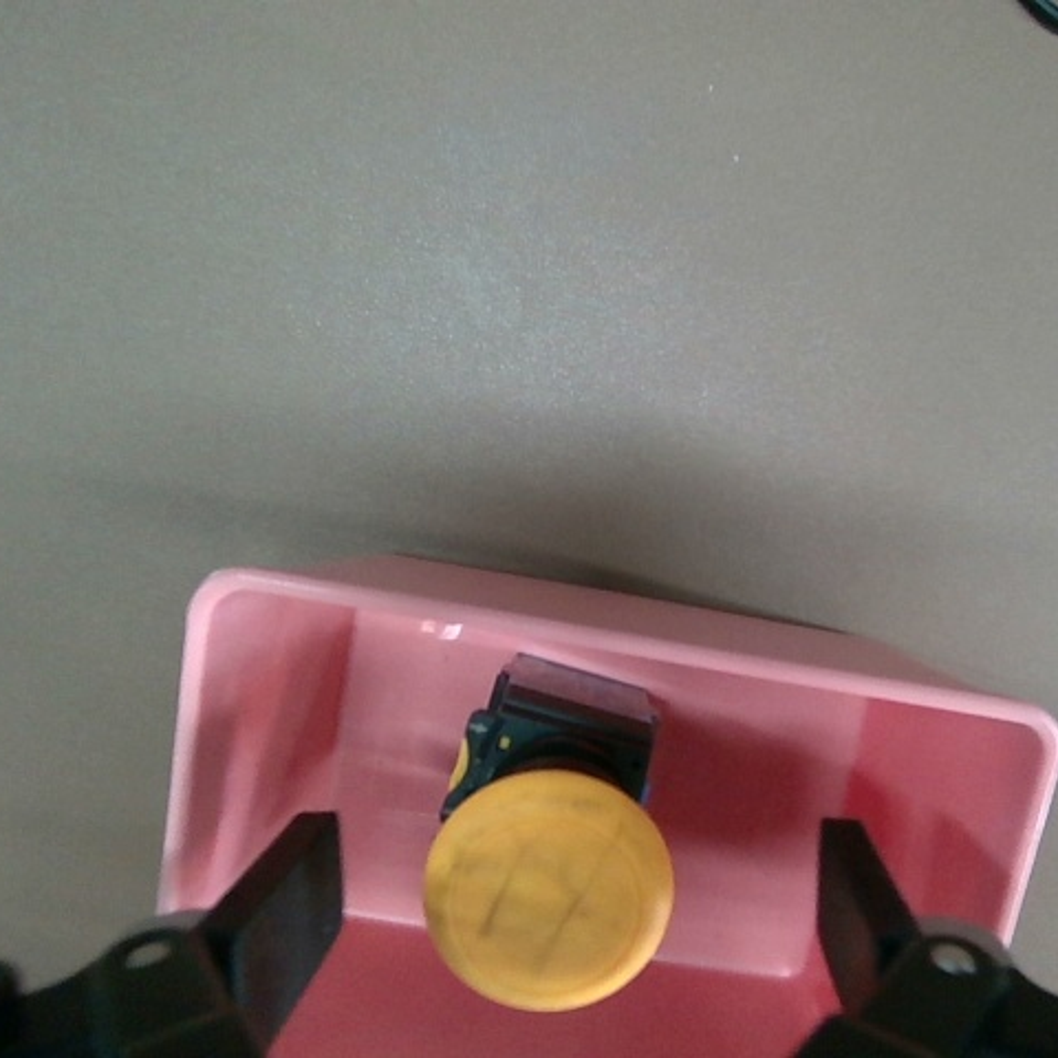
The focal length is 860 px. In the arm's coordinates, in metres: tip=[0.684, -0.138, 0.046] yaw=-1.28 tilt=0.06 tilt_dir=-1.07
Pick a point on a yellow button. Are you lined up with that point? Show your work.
Yellow button: at (547, 871)
Where the gripper would land: (588, 842)
Offset right in the picture ≈ -0.005 m
Offset up in the picture ≈ 0.013 m, ignoring height (the point only appears below the landing spot because of the viewpoint)
Picture right, in the arm's axes = (cos(yaw), sin(yaw)) = (cos(-1.28), sin(-1.28)) = (0.287, -0.958)
Picture up, in the arm's axes = (-sin(yaw), cos(yaw)) = (0.958, 0.287)
Move = offset right × picture right + offset up × picture up = -0.005 × (0.287, -0.958) + 0.013 × (0.958, 0.287) = (0.011, 0.009) m
Goal = tip + move = (0.684, -0.138) + (0.011, 0.009) = (0.695, -0.129) m
Distance to move = √(0.011² + 0.009²) = 0.014 m
Lined up (within 0.02 m)? 0.014 < 0.02, so yes
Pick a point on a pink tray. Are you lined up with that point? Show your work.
Pink tray: at (338, 677)
Where the gripper would land: (588, 842)
Offset right in the picture ≈ -0.056 m
Offset up in the picture ≈ 0.024 m
Picture right, in the arm's axes = (cos(yaw), sin(yaw)) = (cos(-1.28), sin(-1.28)) = (0.287, -0.958)
Picture up, in the arm's axes = (-sin(yaw), cos(yaw)) = (0.958, 0.287)
Move = offset right × picture right + offset up × picture up = -0.056 × (0.287, -0.958) + 0.024 × (0.958, 0.287) = (0.007, 0.061) m
Goal = tip + move = (0.684, -0.138) + (0.007, 0.061) = (0.691, -0.077) m
Distance to move = √(0.007² + 0.061²) = 0.061 m
Lined up (within 0.02 m)? 0.061 ≥ 0.02, so no
